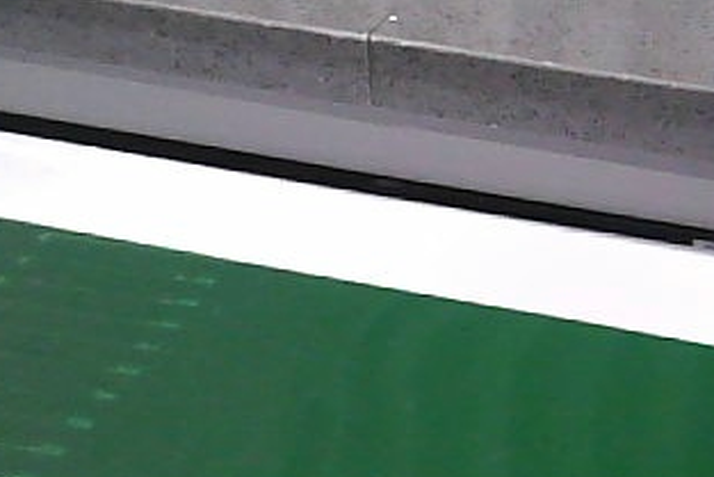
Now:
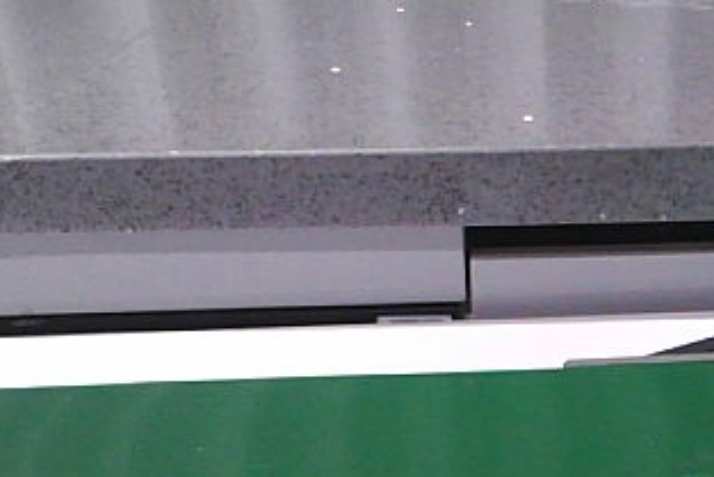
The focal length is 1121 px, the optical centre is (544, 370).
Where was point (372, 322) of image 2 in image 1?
[688, 245]
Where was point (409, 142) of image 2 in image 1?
out of view
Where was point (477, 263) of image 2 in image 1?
out of view
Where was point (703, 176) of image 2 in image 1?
out of view
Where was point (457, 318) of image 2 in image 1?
out of view
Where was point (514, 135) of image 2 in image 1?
out of view
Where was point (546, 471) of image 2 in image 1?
out of view
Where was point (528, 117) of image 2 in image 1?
out of view
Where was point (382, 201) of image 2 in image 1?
out of view
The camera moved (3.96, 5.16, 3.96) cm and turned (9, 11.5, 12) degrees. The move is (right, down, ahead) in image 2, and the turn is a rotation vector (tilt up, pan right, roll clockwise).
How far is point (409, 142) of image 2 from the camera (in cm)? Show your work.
In image 1: out of view, so can't triangulate
Depth by eye ≈ 54.8 cm
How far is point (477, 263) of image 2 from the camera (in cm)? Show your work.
In image 1: out of view, so can't triangulate
Depth by eye ≈ 58.7 cm
